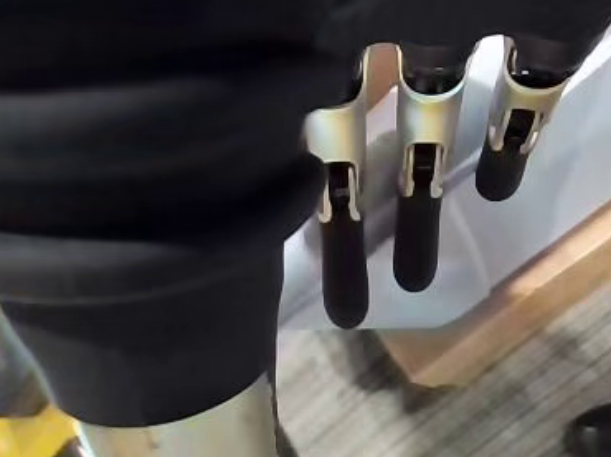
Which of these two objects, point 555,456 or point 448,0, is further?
point 555,456

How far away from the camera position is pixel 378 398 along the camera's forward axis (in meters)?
0.630

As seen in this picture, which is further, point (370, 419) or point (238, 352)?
point (370, 419)

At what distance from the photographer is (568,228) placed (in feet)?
1.300

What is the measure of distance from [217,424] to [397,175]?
0.092 metres

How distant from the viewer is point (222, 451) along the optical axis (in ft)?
0.346

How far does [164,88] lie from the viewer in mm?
72

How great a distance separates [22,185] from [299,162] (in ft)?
0.141

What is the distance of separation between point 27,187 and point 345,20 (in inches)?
2.15

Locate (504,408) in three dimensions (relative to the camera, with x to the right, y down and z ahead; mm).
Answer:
(234, 210, 547)

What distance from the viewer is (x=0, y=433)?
620 mm

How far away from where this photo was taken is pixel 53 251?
83mm

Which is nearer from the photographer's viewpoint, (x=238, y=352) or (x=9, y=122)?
(x=9, y=122)

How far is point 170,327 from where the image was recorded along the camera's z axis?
0.300 ft

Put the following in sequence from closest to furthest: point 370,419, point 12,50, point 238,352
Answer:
point 12,50
point 238,352
point 370,419

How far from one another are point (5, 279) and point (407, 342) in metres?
0.387

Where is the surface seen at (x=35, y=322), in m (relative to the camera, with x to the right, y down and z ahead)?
(-0.048, 0.017, 0.092)

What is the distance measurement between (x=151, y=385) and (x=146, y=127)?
5.1 cm

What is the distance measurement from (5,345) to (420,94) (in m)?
0.601

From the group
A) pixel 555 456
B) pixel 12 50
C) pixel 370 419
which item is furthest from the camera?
pixel 370 419

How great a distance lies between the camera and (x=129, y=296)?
8.6 centimetres

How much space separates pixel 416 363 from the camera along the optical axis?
0.432m

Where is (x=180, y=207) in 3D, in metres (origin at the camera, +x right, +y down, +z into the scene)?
(-0.019, -0.003, 0.082)
